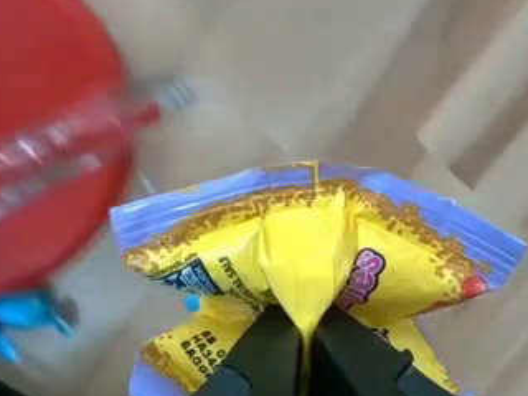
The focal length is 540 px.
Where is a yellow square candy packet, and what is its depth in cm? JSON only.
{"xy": [306, 235], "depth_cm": 10.0}
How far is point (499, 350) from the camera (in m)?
0.30
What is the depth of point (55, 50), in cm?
21.3
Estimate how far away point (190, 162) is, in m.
0.25
